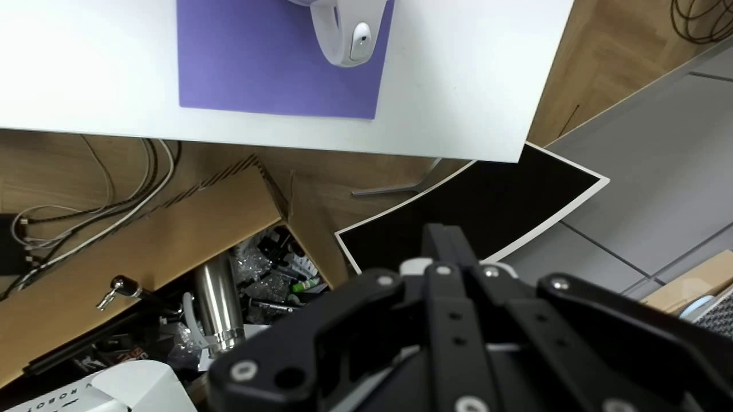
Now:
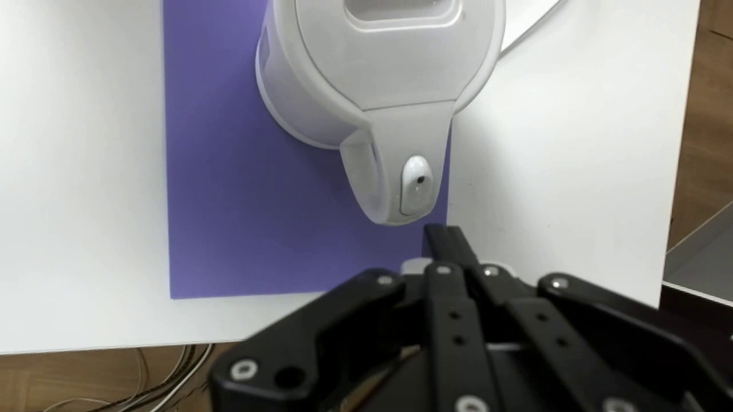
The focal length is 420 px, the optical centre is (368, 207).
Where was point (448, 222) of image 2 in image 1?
[383, 75]
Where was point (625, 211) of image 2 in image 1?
[511, 84]
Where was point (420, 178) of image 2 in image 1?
[363, 37]
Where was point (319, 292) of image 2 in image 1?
[286, 115]
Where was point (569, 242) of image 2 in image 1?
[467, 102]
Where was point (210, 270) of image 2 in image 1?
[208, 88]
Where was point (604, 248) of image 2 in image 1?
[491, 109]
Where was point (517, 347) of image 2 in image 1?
on the gripper
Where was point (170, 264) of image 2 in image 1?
[179, 80]
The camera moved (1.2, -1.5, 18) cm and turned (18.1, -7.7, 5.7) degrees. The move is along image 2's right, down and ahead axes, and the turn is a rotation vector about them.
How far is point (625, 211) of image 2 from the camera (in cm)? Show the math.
In image 1: (511, 84)
Lens distortion: small
With the camera's turn undone = (511, 84) rotated by (-18.1, 7.7, -5.7) degrees = (562, 201)
Shift in x = 562 − 625 = -63 px
Pixels from centre = 562 − 368 = 194 px
Depth = (focal length × move right − pixels from centre × move ahead) / shift = (420 × 1.2 − 194 × 18) / (-63) = (504 − 3492) / (-63) = -2988 / (-63) = 47.4 cm
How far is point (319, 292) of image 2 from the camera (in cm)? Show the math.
In image 1: (286, 115)
Lens distortion: small
With the camera's turn undone = (286, 115) rotated by (-18.1, 7.7, -5.7) degrees = (343, 255)
Shift in y = 255 − 292 = -37 px
Pixels from centre = 255 − 207 = 48 px
Depth = (focal length × move down − pixels from centre × move ahead) / shift = (420 × (-1.5) − 48 × 18) / (-37) = (-630 − 864) / (-37) = -1494 / (-37) = 40.4 cm
